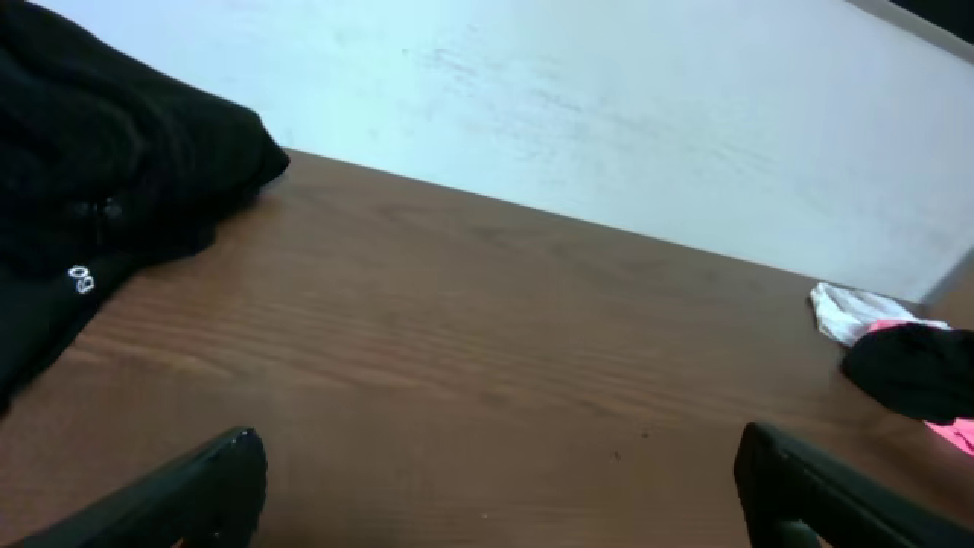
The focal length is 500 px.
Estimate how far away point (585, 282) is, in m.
0.54
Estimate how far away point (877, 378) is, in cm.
55.3
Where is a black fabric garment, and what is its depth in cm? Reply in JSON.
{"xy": [907, 363], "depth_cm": 55.8}
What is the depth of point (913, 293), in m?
0.95
